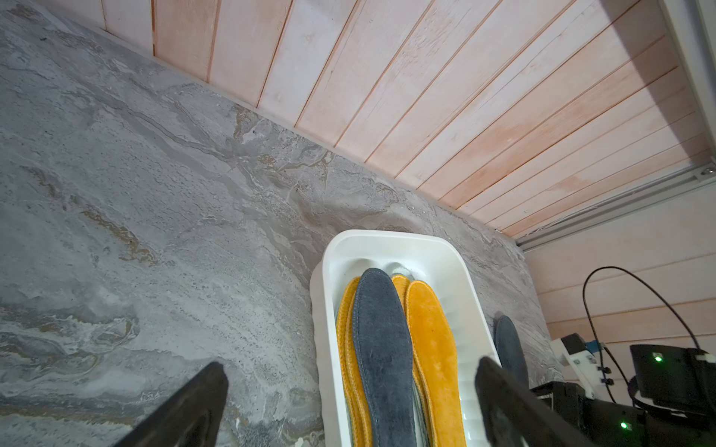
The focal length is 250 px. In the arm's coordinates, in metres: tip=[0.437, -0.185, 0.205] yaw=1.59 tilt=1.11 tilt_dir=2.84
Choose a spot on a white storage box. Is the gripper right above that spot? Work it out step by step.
White storage box: pixel (387, 235)
Spot straight below the gripper: (241, 384)
Error right in the image ≈ 0.124 m
Error up in the image ≈ 0.148 m
Image right, in the arm's axes = (cos(yaw), sin(yaw)) = (cos(1.59), sin(1.59)) = (-0.019, 1.000)
Image up, in the arm's axes = (-sin(yaw), cos(yaw)) = (-1.000, -0.019)
Move = error right × image right + error up × image up = 0.124 × (-0.019, 1.000) + 0.148 × (-1.000, -0.019) = (-0.150, 0.121) m
New position = tip + move = (0.437, -0.185) + (-0.150, 0.121) = (0.287, -0.064) m
Length of the move = √((-0.150)² + 0.121²) = 0.193 m
Lined up (within 0.02 m)? 0.193 ≥ 0.02, so no
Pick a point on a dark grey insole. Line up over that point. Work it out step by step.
Dark grey insole: pixel (382, 348)
Spot straight below the gripper: (241, 384)
Error right in the image ≈ 0.126 m
Error up in the image ≈ 0.032 m
Image right, in the arm's axes = (cos(yaw), sin(yaw)) = (cos(1.59), sin(1.59)) = (-0.019, 1.000)
Image up, in the arm's axes = (-sin(yaw), cos(yaw)) = (-1.000, -0.019)
Move = error right × image right + error up × image up = 0.126 × (-0.019, 1.000) + 0.032 × (-1.000, -0.019) = (-0.034, 0.125) m
New position = tip + move = (0.437, -0.185) + (-0.034, 0.125) = (0.403, -0.060) m
Length of the move = √((-0.034)² + 0.125²) = 0.130 m
Lined up to begin with (within 0.02 m)? 0.130 ≥ 0.02, so no
